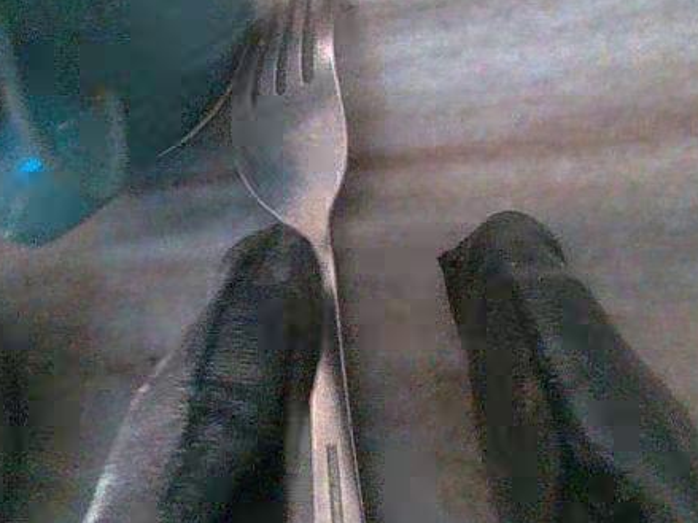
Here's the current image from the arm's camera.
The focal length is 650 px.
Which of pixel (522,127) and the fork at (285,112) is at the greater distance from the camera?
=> The fork at (285,112) lies farther out.
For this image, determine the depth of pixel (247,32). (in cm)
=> It's roughly 13.2 cm from the lens.
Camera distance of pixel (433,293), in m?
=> Close to 0.100 m.
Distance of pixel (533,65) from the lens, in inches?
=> Around 4.1 in.
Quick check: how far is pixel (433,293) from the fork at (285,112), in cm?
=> Around 4.8 cm, point to point.
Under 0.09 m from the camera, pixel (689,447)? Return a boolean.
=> true
